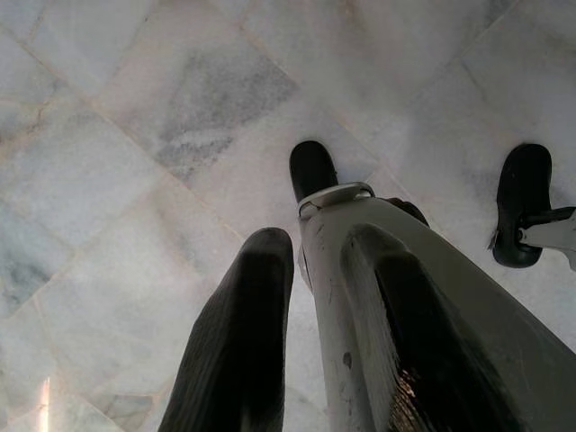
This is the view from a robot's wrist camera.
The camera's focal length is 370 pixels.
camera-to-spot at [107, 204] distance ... 25.9 inches
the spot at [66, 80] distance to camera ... 24.4 inches
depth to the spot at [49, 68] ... 24.4 inches
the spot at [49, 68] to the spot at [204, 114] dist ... 10.9 inches
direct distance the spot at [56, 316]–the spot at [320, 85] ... 25.9 inches
